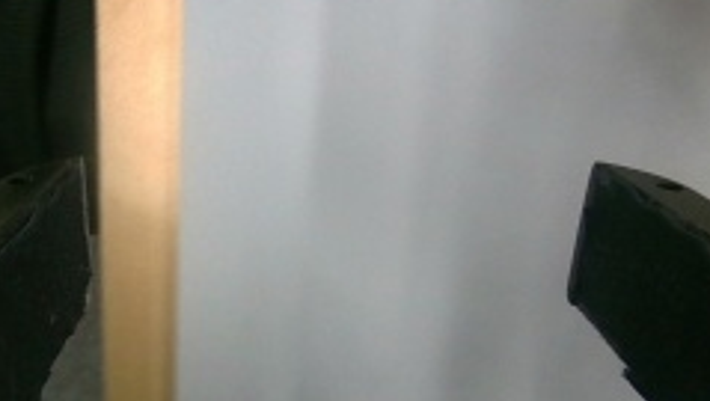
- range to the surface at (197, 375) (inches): 9.2
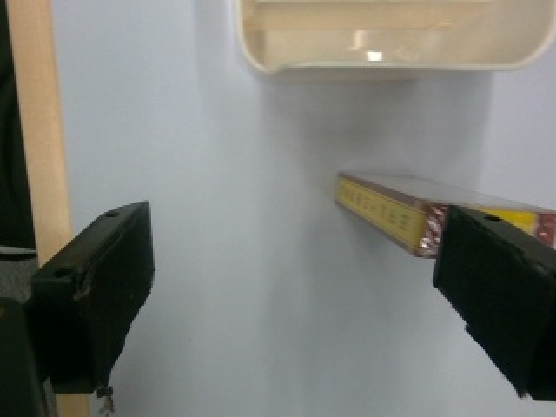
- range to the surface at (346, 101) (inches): 10.3
